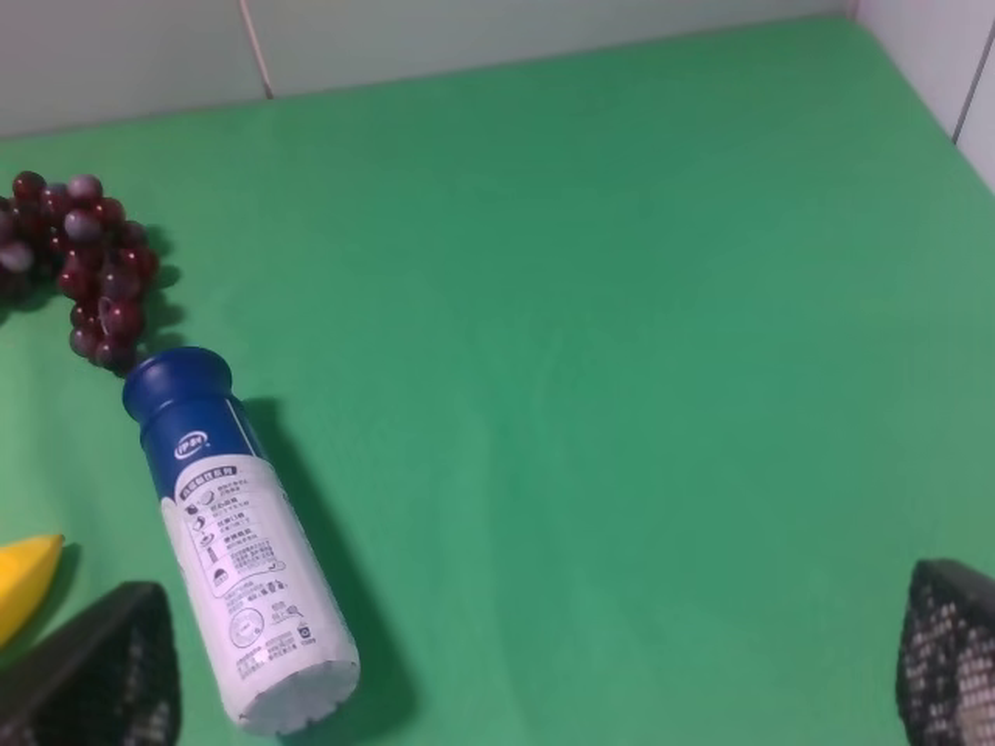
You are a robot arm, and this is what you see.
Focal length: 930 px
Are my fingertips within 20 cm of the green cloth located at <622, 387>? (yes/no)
No.
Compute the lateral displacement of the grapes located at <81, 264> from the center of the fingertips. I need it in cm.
21.2 cm left.
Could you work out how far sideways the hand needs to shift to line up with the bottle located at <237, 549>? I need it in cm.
10.0 cm left.
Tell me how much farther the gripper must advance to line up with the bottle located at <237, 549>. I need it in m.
0.203 m.
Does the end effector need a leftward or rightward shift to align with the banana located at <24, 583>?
Left.
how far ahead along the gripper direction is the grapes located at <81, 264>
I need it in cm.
36.7 cm.
